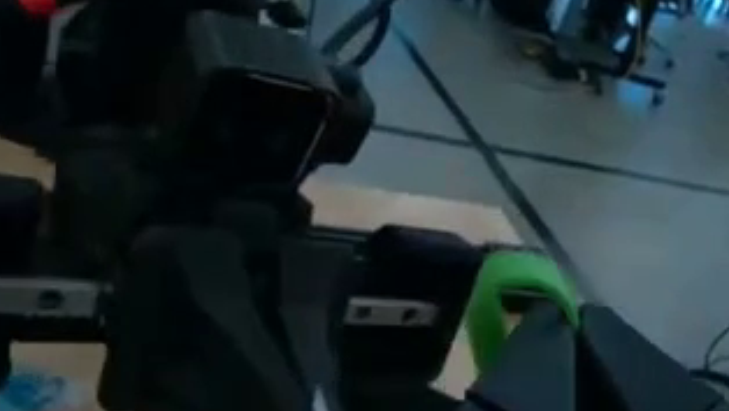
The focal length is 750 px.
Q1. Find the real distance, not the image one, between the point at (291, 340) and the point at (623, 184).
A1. roughly 301 centimetres

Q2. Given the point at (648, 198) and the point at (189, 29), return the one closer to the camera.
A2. The point at (189, 29) is nearer.

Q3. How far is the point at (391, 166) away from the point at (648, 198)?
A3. I get 113 centimetres.

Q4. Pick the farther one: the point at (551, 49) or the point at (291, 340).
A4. The point at (551, 49) is further away.

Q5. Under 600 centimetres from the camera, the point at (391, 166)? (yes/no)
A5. yes

